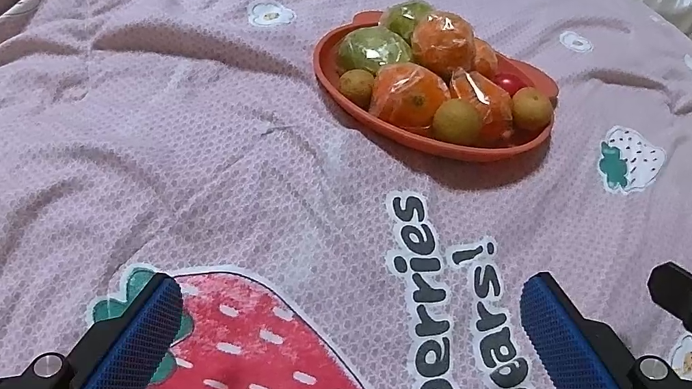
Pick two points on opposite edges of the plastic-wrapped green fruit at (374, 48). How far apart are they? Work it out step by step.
Real span ≈ 4.2 cm
Opposite edges: (337, 61), (402, 39)
Span in the image = sqrt((402 - 337)^2 + (61 - 39)^2) = 69 px
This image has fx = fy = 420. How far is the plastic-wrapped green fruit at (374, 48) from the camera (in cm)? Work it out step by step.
Depth = focal length * real span / span in the image = 420 * 4.2 / 69 = 25.6 cm
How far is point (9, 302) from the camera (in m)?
0.130
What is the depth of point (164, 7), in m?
0.260
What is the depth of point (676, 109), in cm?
31.7
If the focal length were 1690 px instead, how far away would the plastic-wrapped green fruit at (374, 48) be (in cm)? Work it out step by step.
Depth = focal length * real span / span in the image = 1690 * 4.2 / 69 = 102.9 cm
